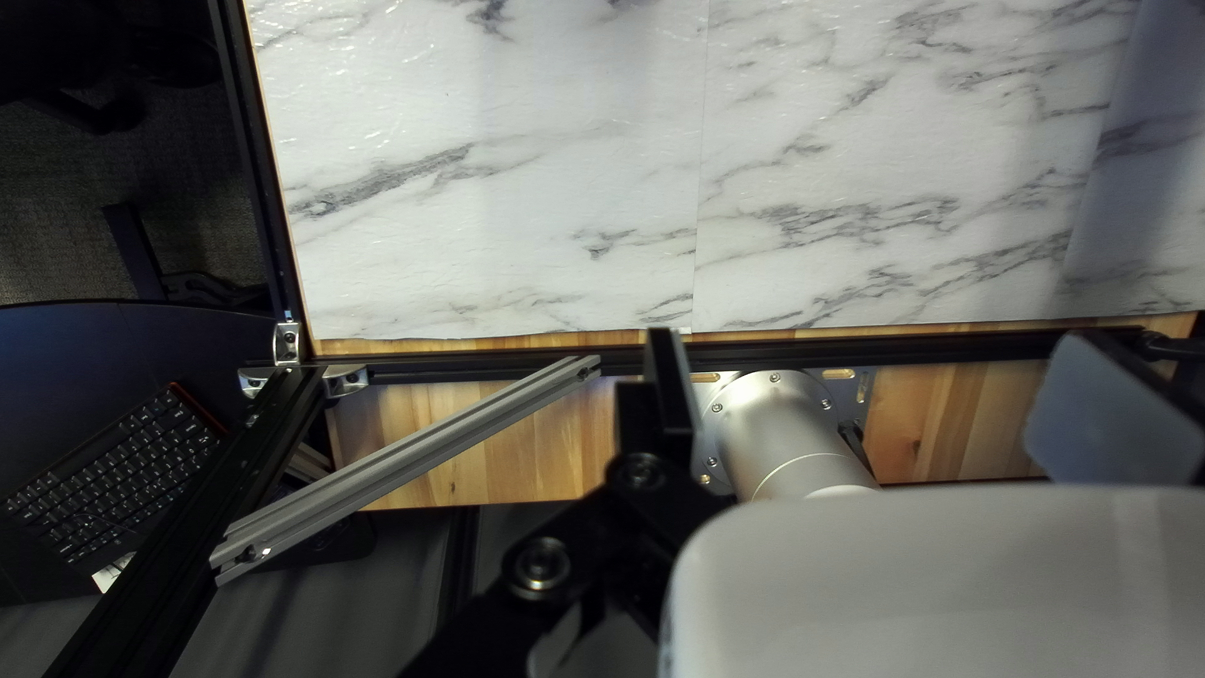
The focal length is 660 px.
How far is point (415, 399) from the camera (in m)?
0.563
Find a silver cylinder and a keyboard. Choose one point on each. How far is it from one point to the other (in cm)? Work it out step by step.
Silver cylinder: pixel (784, 434), depth ~ 48.5 cm
Keyboard: pixel (120, 459), depth ~ 76.0 cm
Offset across the image ~ 68.2 cm
Depth offset = 76.0 - 48.5 = 27.5 cm
Distance = sqrt(offset across the image**2 + depth offset**2) = sqrt(68.2**2 + 27.5**2) = 73.5 cm
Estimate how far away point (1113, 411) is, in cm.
12.5
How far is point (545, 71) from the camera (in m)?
0.460
